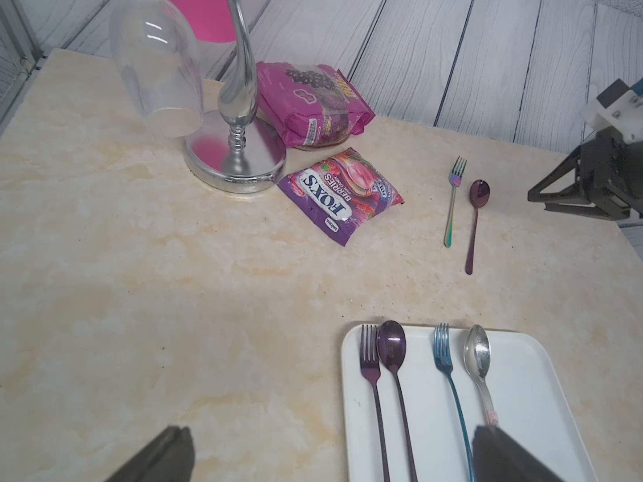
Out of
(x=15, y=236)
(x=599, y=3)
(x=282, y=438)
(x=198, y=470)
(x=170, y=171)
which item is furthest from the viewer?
(x=599, y=3)

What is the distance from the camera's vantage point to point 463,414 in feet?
1.098

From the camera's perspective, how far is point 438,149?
0.608 m

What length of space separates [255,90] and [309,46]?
249 mm

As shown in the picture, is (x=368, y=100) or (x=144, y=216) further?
(x=368, y=100)

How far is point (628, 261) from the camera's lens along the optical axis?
593 mm

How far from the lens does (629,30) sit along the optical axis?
0.632 metres

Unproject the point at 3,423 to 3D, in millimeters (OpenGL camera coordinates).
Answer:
(-253, -136, -228)

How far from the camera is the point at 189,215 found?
14.68 inches

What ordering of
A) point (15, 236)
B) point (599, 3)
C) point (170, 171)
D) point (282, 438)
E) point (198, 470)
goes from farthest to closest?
point (599, 3) > point (170, 171) > point (15, 236) > point (282, 438) > point (198, 470)

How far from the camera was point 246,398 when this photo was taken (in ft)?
0.930

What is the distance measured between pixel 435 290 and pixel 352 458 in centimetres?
23.2

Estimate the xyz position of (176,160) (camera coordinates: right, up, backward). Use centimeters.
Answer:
(-19.8, 10.1, -41.2)

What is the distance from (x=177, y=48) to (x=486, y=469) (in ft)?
1.065

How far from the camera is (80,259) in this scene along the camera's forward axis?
310 mm

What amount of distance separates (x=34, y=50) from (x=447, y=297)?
2.307 feet

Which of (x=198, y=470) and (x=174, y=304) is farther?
(x=174, y=304)

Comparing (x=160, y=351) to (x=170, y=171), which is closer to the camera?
(x=160, y=351)

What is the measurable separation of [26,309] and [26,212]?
0.358ft

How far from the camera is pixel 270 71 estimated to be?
46.1 cm

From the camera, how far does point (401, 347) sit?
0.335 m

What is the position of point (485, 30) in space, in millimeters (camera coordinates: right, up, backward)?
(308, 370, -588)

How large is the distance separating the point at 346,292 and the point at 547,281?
1.192 ft
